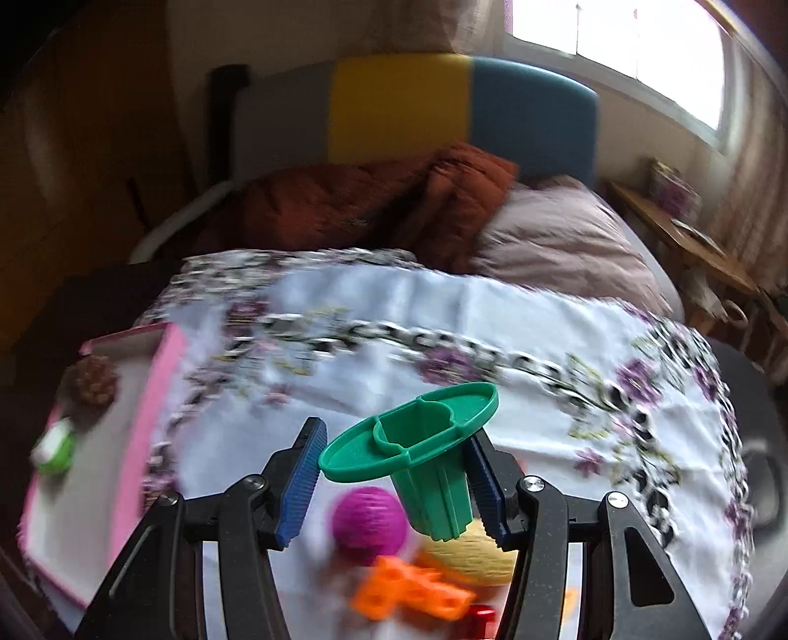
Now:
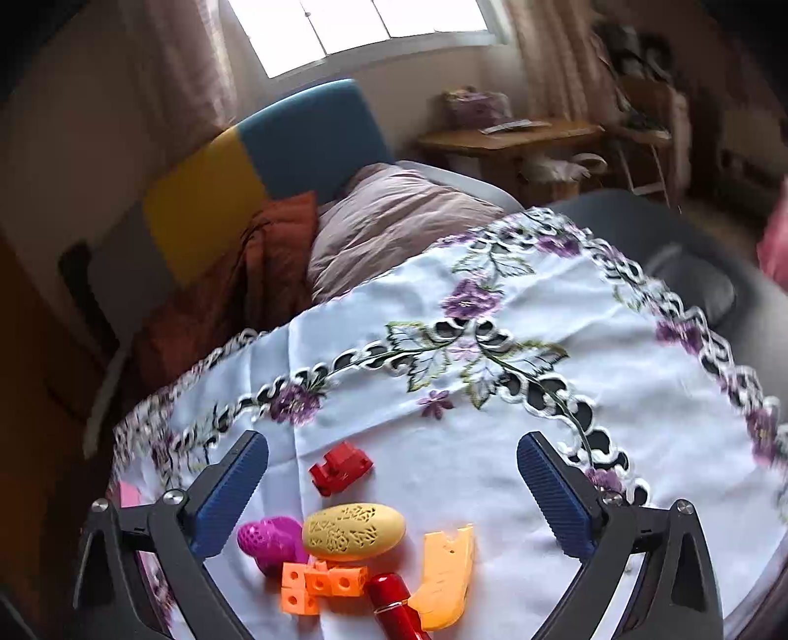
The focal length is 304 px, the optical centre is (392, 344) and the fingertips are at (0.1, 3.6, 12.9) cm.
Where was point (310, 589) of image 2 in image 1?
[401, 595]
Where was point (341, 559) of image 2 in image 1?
[456, 577]
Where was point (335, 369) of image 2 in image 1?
[511, 365]
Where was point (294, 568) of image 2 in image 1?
[394, 568]
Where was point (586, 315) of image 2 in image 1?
[701, 459]
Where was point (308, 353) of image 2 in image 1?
[482, 327]
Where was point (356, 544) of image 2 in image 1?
[484, 570]
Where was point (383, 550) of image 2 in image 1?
[498, 583]
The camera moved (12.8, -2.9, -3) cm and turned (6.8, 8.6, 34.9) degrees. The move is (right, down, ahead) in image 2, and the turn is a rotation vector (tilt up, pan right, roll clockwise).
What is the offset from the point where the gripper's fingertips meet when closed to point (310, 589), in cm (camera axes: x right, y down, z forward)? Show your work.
Match in image 1: (401, 595)
Lens distortion: too large to triangulate
Depth ≈ 14.7 cm
Right of the camera ≈ -5.4 cm
Down from the camera ≈ 16.2 cm
From the fingertips = (right, down, depth) - fingertips = (-5.4, 16.2, 14.7) - (0.1, 3.6, 12.9) = (-5.5, 12.6, 1.8) cm
Between the fingers? no
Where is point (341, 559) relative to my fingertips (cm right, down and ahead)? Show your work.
Match in image 1: (456, 577)
Lens distortion: too large to triangulate
Depth ≈ 16.0 cm
Right of the camera ≈ -3.3 cm
Down from the camera ≈ 14.0 cm
From the fingertips = (right, down, depth) - fingertips = (-3.3, 14.0, 16.0) - (0.1, 3.6, 12.9) = (-3.4, 10.4, 3.1) cm
Between the fingers? no
